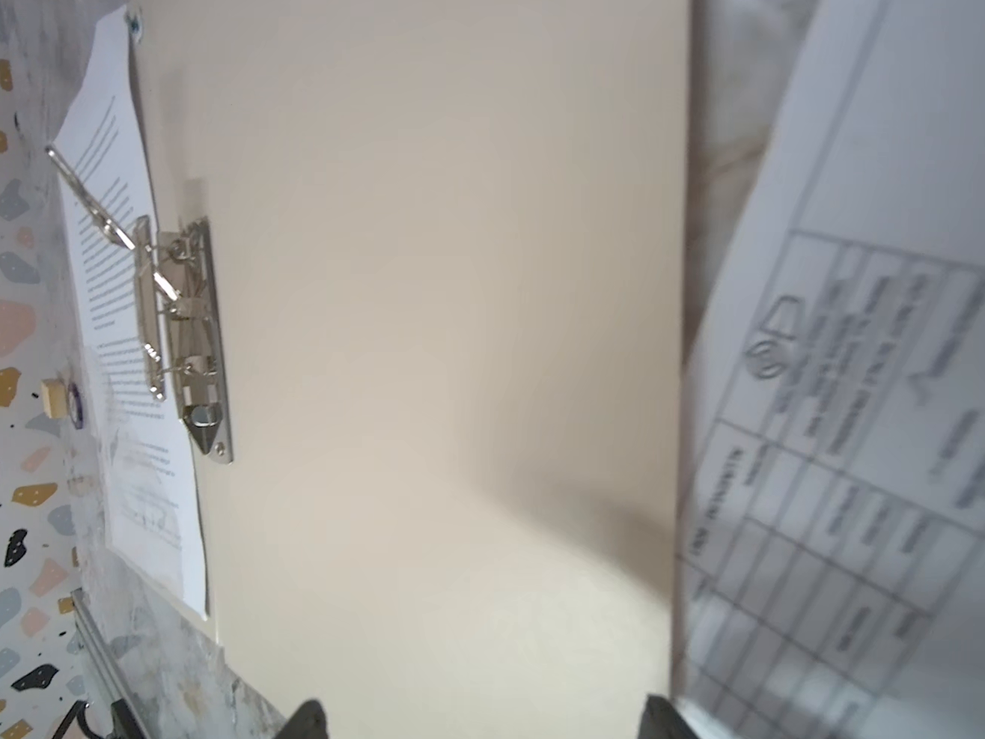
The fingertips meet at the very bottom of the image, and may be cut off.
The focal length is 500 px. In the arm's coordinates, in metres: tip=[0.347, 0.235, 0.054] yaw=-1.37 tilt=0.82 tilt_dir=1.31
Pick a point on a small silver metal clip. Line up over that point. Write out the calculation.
Small silver metal clip: pixel (177, 308)
Spot straight below the gripper: (571, 656)
Gap right in the picture ≈ -0.196 m
Gap up in the picture ≈ 0.087 m
Picture right, in the arm's axes = (cos(yaw), sin(yaw)) = (cos(-1.37), sin(-1.37)) = (0.199, -0.980)
Picture up, in the arm's axes = (-sin(yaw), cos(yaw)) = (0.980, 0.199)
Move = gap right × picture right + gap up × picture up = -0.196 × (0.199, -0.980) + 0.087 × (0.980, 0.199) = (0.046, 0.209) m
Target = tip + move = (0.347, 0.235) + (0.046, 0.209) = (0.393, 0.444) m
Distance to move = √(0.046² + 0.209²) = 0.214 m
Lined up to begin with (within 0.02 m)? 0.214 ≥ 0.02, so no
